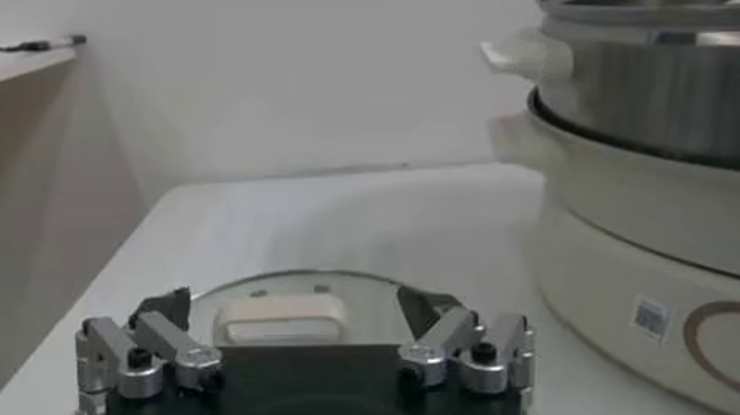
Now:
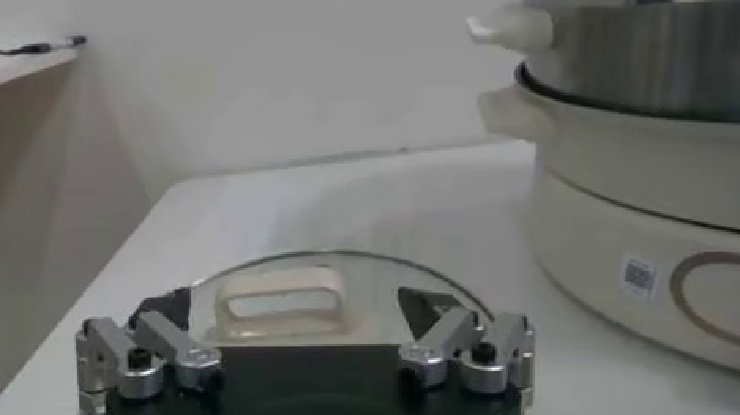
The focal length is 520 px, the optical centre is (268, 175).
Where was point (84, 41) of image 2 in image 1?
[84, 41]
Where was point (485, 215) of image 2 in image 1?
[487, 239]
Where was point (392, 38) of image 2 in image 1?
[398, 53]
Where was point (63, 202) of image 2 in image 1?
[56, 203]
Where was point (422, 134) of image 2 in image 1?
[423, 151]
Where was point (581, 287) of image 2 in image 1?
[588, 325]
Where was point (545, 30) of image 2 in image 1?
[565, 63]
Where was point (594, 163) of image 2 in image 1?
[608, 201]
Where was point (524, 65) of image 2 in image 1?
[537, 93]
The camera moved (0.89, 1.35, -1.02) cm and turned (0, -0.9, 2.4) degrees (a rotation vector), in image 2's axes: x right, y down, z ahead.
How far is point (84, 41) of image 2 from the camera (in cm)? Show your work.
In image 1: (84, 41)
Lens distortion: small
Corrected for the turn = (84, 41) rotated by (0, 0.9, -2.4) degrees = (88, 49)
Shift in y = 49 - 41 = 8 px, too small to triangulate
Estimated depth ~ 70.9 cm
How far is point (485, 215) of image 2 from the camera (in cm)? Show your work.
In image 1: (487, 239)
Lens distortion: small
Corrected for the turn = (487, 239) rotated by (0, 0.9, -2.4) degrees = (499, 230)
Shift in y = 230 - 215 = 15 px
Pixels from centre = 230 - 175 = 55 px
Depth = (focal length * move down - pixels from centre * move ahead) / shift = (520 * 1.35 - 55 * (-1.02)) / 15 = (702 - (-56.1)) / 15 = 758.1 / 15 = 50.5 cm
